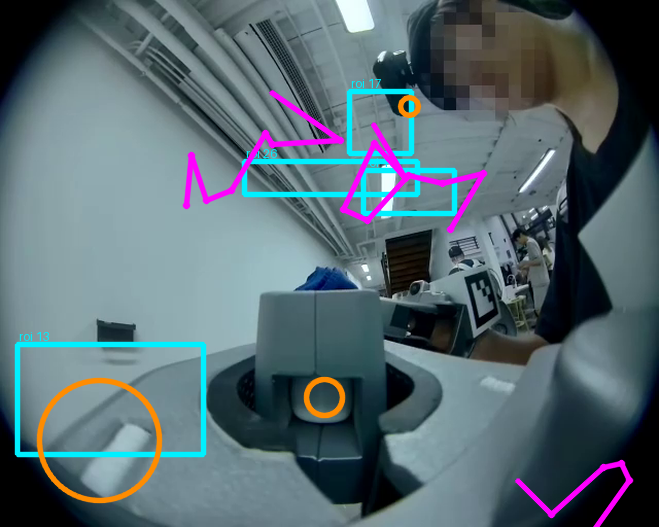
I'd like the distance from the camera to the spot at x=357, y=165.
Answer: Around 1.87 metres.
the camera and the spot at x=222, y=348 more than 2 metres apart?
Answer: no
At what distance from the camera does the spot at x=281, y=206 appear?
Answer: I'd estimate 1.96 metres.
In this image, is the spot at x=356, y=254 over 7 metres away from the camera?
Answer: no
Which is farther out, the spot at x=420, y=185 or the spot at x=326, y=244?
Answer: It's the spot at x=326, y=244.
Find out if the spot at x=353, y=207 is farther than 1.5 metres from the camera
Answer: yes
